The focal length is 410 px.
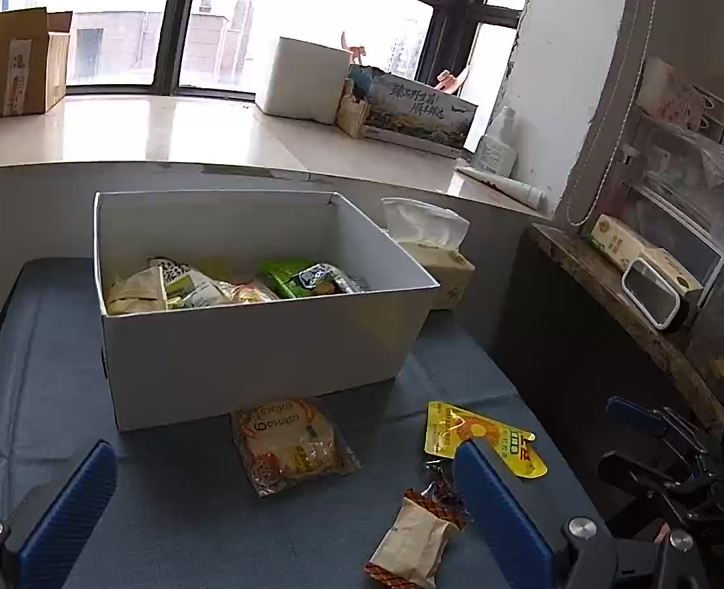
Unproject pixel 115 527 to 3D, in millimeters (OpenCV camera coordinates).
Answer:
(-163, 161, 209)

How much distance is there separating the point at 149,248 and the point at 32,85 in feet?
1.61

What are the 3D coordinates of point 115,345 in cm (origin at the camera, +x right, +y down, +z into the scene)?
(-15.7, 3.1, 22.6)

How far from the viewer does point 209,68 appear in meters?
0.86

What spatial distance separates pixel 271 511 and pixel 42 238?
16.94 inches

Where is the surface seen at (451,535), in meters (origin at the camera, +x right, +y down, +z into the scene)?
(0.082, 0.196, 0.294)

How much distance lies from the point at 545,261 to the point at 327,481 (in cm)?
76.0

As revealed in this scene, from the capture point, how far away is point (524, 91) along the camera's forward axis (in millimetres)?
833

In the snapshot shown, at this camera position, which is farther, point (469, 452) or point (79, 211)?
point (79, 211)

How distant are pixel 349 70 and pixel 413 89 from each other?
0.475 feet

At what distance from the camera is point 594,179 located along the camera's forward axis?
0.76m

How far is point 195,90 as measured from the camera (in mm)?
862

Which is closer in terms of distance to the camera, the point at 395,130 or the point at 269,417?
the point at 269,417

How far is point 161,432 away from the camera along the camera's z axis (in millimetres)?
289

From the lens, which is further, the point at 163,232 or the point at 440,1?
the point at 440,1

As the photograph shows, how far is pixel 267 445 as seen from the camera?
29.8cm

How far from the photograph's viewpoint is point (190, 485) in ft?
0.86

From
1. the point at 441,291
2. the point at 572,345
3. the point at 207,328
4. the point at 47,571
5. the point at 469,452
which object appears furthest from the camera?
the point at 572,345

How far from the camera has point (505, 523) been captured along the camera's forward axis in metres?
0.08

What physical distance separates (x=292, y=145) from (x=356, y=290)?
34.3 cm

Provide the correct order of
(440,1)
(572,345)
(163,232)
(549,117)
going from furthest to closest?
(572,345), (440,1), (549,117), (163,232)

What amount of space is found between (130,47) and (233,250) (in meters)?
0.72

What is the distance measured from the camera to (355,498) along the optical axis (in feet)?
0.99
